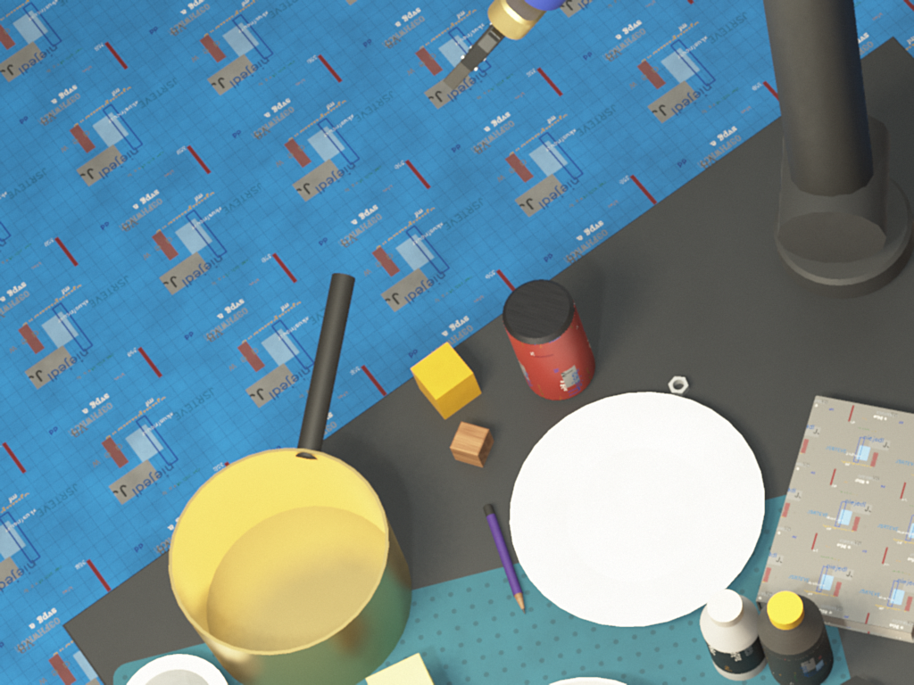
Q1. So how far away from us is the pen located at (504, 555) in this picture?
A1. About 3.54 metres

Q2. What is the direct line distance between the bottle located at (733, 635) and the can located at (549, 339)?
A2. About 0.33 metres

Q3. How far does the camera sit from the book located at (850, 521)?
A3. About 3.48 metres

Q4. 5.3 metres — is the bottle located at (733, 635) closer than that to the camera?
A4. Yes

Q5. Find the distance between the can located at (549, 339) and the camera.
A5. About 3.51 metres

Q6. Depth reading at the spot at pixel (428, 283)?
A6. About 4.44 metres

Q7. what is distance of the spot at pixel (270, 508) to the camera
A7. About 3.60 metres

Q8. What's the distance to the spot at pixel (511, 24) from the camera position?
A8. About 3.29 metres

